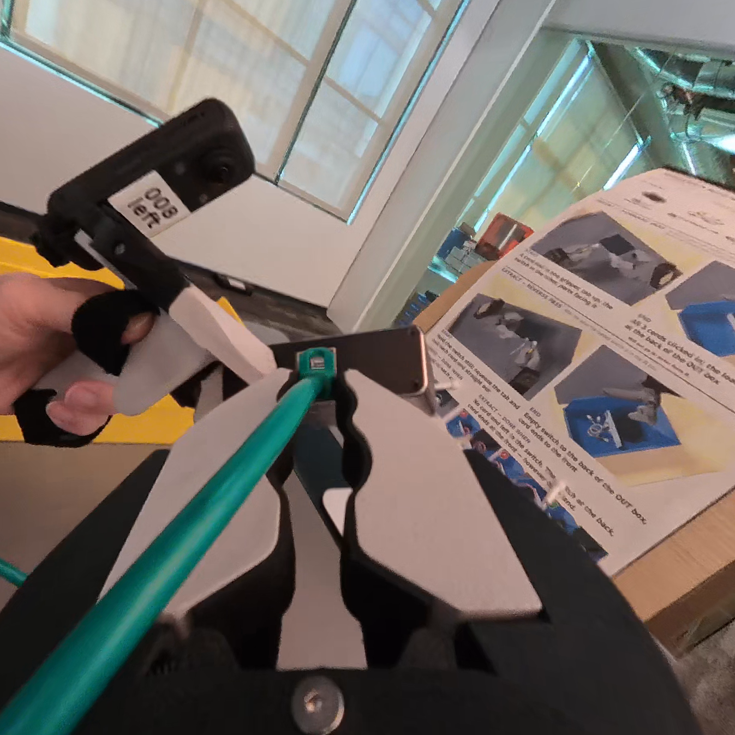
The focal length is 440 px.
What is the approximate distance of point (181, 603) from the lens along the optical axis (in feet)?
0.197

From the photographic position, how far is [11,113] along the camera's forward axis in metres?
2.085

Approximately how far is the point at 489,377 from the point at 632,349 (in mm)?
119

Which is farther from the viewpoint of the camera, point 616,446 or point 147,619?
point 616,446

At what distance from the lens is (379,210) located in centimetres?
368.6

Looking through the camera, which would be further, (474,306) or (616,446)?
(474,306)

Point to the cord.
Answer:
(140, 584)

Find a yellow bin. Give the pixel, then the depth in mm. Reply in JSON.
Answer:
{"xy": [145, 427], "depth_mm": 430}

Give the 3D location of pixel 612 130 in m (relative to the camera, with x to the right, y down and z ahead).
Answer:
(2.362, -2.292, 4.789)

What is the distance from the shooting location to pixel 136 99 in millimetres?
2409

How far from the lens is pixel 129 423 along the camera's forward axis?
413 mm

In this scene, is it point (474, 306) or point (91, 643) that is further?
point (474, 306)

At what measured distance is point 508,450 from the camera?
16.22 inches

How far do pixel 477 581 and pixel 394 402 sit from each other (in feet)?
0.170

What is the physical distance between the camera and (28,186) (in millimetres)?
2265

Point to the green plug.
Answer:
(315, 366)

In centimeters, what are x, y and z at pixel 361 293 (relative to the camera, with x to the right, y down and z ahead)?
(-7.4, -58.9, 372.6)

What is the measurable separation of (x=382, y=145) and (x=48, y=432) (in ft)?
12.028

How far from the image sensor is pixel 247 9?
98.58 inches

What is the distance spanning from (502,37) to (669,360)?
3571 millimetres
